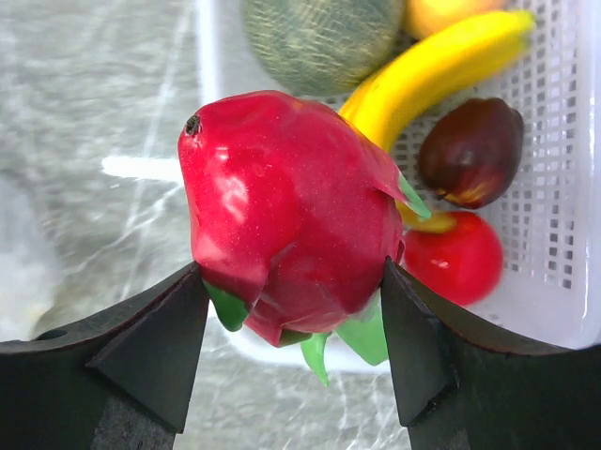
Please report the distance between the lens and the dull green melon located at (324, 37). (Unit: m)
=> 0.241
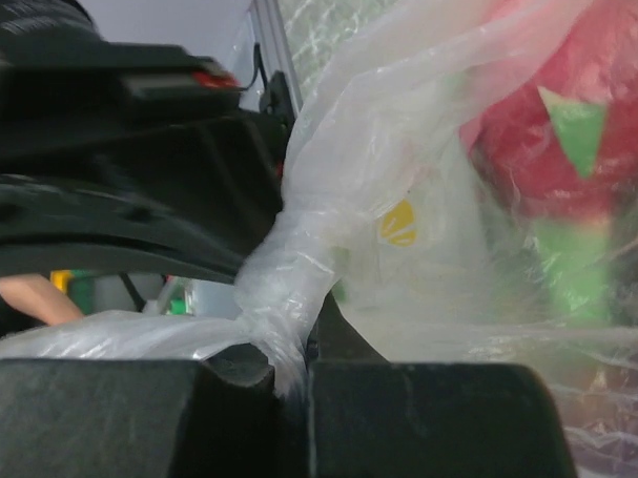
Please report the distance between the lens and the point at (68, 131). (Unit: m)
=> 0.113
